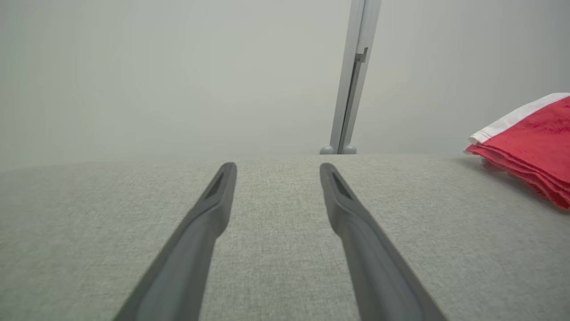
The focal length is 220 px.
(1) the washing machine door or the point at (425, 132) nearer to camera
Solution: I don't see any washing machine door in this image.
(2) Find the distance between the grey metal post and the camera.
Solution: I'd estimate 55.2 cm.
